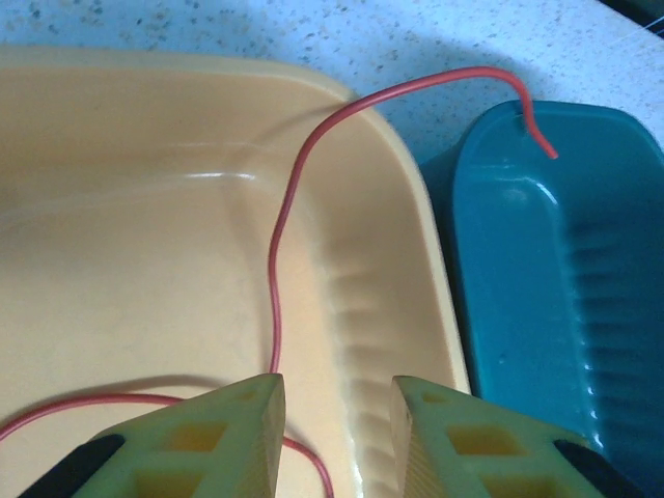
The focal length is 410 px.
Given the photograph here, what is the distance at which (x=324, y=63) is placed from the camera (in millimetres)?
202

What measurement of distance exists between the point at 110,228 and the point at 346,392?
0.116 meters

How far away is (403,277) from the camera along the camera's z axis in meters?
0.143

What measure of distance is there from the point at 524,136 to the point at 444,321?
11.6 cm

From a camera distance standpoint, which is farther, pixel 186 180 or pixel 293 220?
pixel 293 220

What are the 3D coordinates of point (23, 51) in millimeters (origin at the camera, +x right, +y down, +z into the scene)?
(-68, -43, 88)

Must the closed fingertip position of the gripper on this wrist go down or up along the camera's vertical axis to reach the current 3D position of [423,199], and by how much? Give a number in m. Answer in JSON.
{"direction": "up", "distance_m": 0.050}

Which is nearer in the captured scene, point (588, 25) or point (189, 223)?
point (189, 223)

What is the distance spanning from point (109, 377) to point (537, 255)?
0.237 metres

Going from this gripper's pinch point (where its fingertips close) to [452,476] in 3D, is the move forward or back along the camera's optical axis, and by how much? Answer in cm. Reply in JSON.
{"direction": "back", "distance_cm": 3.9}

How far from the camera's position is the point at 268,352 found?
0.168 m

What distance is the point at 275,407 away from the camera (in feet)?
0.264

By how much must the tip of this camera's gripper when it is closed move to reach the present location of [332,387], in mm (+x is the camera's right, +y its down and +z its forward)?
(-1, 27, 84)

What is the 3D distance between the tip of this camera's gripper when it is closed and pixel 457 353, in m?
0.056

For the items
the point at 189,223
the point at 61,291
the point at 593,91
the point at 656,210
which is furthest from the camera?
the point at 593,91

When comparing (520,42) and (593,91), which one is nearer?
(520,42)

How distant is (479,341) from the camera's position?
0.453 ft

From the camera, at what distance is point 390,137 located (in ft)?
0.431

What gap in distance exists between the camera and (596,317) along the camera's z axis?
0.250 m

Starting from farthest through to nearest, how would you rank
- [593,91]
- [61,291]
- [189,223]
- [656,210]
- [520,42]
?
[593,91] → [520,42] → [656,210] → [189,223] → [61,291]

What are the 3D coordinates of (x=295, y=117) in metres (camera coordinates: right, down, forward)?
(-0.012, -0.042, 0.128)

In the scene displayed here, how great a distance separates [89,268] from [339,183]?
0.095m

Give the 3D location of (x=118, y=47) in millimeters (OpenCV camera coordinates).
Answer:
(-85, -80, 160)

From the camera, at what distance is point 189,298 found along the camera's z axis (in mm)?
157

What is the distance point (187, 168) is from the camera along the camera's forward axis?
0.151 m

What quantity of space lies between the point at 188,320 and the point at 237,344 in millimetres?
22

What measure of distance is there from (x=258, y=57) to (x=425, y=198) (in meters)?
0.110
